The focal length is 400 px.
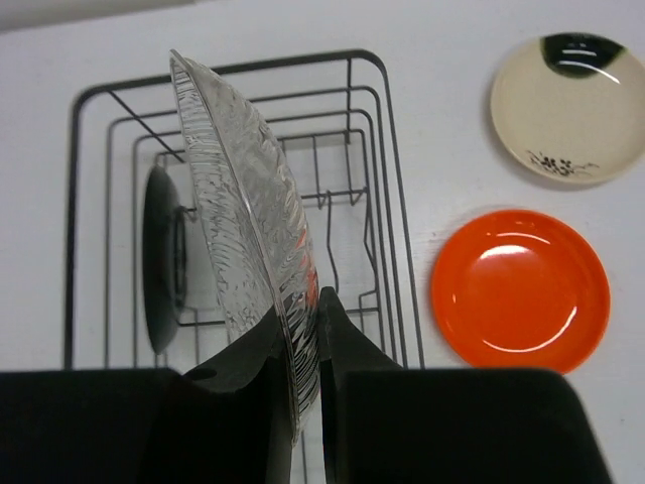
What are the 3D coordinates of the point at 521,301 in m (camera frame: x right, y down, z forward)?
(0.176, 0.051, 0.354)

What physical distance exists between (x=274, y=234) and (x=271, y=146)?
29mm

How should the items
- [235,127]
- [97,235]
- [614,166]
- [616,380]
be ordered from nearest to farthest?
[235,127] → [616,380] → [614,166] → [97,235]

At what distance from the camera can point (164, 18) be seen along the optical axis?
1.471 feet

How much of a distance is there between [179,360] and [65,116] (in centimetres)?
30.1

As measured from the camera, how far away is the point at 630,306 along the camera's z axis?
34.9cm

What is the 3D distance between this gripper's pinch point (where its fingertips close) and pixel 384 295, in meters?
0.233

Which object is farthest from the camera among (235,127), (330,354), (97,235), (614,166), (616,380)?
(97,235)

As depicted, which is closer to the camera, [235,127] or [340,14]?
[235,127]

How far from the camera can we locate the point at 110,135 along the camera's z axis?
429 millimetres

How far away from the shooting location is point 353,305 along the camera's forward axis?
1.226 ft

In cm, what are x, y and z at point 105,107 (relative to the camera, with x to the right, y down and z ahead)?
(-24.2, -15.2, 43.6)

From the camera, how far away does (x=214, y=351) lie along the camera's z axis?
379mm

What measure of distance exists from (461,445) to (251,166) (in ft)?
0.342

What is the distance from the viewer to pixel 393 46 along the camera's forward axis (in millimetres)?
413

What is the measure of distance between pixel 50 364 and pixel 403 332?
35.0cm

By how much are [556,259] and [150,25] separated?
49.4cm

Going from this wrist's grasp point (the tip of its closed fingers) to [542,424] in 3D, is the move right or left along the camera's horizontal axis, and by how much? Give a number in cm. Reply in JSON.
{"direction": "right", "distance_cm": 2.2}

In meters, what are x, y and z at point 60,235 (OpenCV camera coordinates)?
(-0.278, -0.010, 0.416)

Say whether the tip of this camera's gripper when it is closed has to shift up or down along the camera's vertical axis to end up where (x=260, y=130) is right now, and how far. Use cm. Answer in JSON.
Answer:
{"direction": "up", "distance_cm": 5.6}

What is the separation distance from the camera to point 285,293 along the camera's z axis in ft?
0.384

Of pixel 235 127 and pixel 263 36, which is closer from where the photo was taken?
pixel 235 127

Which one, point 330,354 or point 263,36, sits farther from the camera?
point 263,36

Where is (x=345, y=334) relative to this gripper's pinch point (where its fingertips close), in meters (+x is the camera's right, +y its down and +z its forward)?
(0.010, 0.003, -0.052)

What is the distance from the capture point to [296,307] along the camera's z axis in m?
0.116

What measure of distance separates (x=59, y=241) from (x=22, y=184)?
8.3 centimetres

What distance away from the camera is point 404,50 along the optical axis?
0.411m
